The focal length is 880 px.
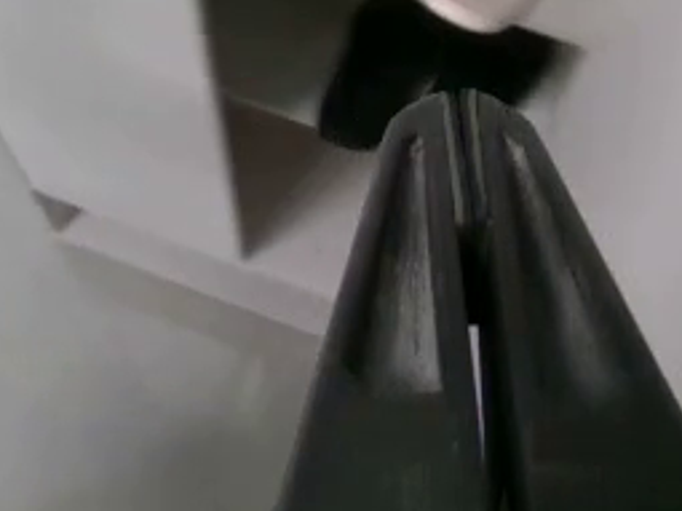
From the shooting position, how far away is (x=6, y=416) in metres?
1.00

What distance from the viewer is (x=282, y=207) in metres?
0.98

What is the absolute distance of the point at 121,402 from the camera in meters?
1.00

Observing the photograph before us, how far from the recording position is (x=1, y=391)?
3.318ft

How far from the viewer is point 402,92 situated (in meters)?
0.74

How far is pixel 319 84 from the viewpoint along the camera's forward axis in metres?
0.76

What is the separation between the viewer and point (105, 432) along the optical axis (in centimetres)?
99.1
